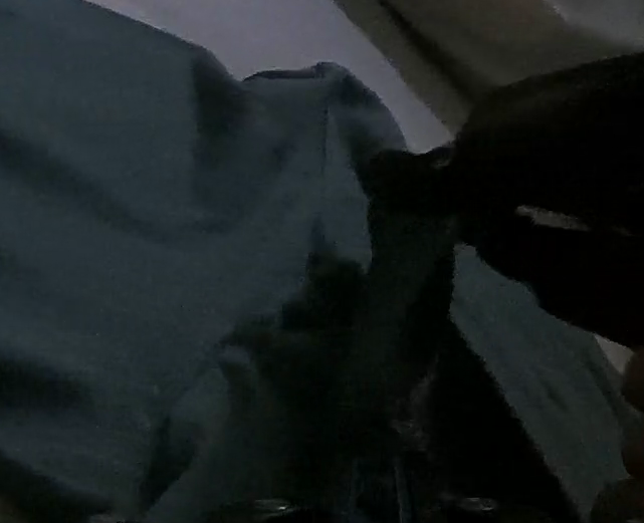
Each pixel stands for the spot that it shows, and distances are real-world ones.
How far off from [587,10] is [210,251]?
14.56 inches

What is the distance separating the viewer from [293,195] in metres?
0.238

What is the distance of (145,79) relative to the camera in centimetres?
21.7

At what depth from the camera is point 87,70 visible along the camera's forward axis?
0.199m

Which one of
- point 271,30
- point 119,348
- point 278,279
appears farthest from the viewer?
point 271,30

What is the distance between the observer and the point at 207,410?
157 mm

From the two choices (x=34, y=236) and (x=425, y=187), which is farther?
(x=425, y=187)

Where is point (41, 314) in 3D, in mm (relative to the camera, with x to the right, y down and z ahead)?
(-53, 10, 137)

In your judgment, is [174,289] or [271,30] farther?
[271,30]

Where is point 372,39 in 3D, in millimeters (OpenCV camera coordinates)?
(27, -124, 413)

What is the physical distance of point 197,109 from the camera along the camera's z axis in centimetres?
22.8

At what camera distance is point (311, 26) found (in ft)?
1.162

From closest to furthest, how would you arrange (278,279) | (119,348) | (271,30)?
(119,348) → (278,279) → (271,30)

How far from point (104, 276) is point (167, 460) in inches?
1.62

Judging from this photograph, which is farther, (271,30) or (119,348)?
(271,30)

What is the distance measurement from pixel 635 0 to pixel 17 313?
48.4cm

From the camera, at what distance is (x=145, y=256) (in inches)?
6.73

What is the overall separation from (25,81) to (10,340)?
0.254ft

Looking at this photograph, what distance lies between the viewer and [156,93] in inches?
8.54

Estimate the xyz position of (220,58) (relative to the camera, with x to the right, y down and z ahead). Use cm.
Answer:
(-3.7, -7.2, 26.3)

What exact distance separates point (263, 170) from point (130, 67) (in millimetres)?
53

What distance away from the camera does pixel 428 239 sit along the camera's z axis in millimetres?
206

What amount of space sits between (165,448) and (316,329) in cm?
7.1
